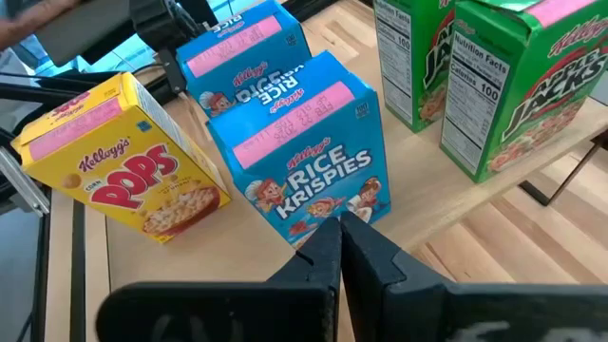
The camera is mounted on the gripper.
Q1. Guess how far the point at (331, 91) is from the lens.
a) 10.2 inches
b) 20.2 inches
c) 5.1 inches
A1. c

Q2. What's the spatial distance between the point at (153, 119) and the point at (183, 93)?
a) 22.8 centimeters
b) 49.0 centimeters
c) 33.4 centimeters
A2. b

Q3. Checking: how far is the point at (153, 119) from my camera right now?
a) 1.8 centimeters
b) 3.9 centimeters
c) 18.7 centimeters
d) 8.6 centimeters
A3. c

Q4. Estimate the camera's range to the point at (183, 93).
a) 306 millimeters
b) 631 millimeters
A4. b

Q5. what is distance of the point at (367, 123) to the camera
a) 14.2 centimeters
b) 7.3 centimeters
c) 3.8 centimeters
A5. a

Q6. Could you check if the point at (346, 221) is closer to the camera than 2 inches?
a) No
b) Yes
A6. a

